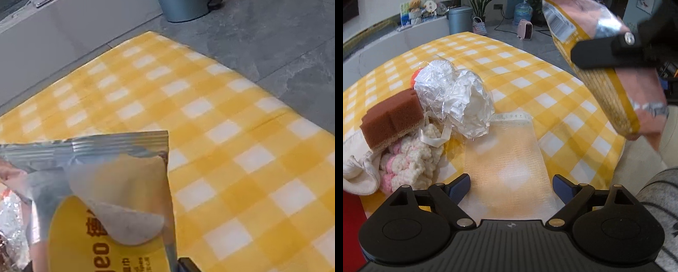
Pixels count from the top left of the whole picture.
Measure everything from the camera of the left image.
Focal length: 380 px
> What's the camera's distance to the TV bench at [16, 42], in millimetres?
1601 millimetres
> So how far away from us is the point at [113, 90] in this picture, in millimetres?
533 millimetres
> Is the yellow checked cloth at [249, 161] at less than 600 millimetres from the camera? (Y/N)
Y
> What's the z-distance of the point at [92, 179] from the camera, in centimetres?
11.8 centimetres
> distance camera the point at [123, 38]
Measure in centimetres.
175.9 centimetres
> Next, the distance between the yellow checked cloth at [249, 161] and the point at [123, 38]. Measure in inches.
59.4 inches
